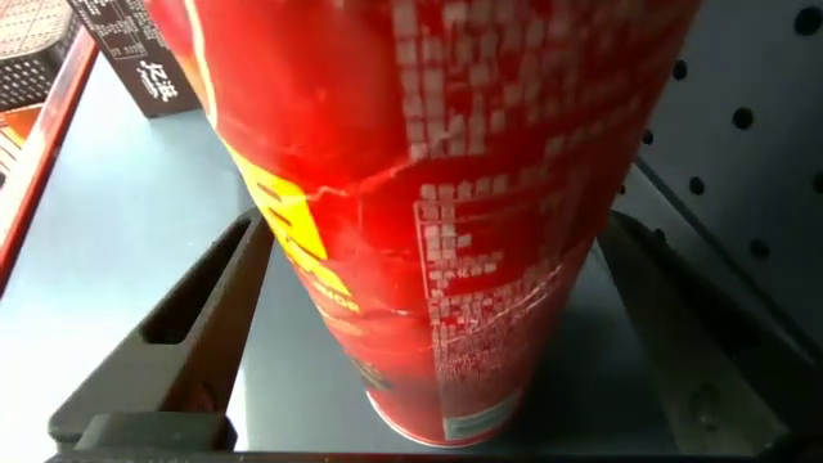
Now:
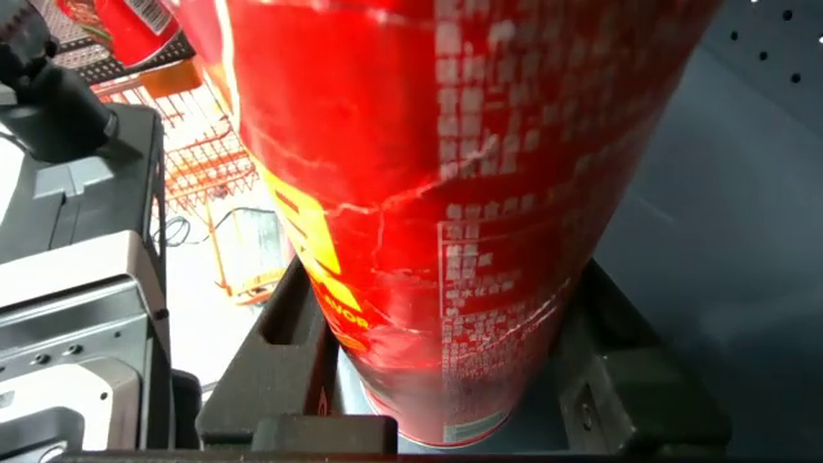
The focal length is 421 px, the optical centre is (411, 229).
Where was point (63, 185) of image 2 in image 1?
out of view
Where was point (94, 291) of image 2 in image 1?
out of view
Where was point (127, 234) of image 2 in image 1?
out of view
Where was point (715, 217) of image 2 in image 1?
hidden
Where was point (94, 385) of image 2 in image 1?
out of view
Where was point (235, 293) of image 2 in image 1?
hidden
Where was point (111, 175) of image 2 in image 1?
out of view
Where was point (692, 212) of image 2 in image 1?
hidden
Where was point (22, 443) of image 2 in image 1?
out of view
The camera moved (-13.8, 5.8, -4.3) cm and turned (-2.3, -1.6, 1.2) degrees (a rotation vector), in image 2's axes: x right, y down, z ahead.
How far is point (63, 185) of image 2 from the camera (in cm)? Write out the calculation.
Match in image 1: out of view, so can't triangulate
Depth: about 42.7 cm
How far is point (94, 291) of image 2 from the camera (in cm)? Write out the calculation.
Match in image 1: out of view, so can't triangulate
Depth: about 36.2 cm
